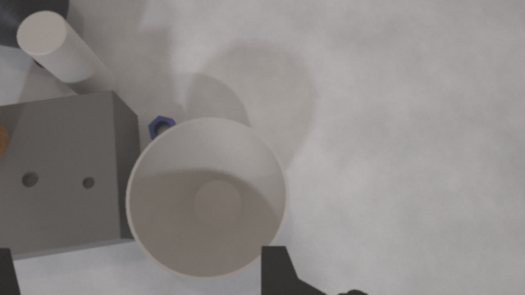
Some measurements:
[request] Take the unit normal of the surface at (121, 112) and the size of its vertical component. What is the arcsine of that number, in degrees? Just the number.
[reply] 0
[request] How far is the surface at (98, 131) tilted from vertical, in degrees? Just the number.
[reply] 90
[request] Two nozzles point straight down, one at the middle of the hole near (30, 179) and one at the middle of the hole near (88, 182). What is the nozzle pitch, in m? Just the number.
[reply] 0.036
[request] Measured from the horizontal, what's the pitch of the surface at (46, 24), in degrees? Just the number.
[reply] 0
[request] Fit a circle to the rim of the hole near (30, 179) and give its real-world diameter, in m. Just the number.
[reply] 0.010
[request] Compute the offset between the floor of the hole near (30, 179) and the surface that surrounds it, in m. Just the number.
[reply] 0.005
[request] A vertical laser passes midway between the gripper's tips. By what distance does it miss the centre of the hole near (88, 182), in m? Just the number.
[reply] 0.084
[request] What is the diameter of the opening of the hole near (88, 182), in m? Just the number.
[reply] 0.008
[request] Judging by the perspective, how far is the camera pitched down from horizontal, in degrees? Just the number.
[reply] 75
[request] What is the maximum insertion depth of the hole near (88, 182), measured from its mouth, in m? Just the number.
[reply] 0.004
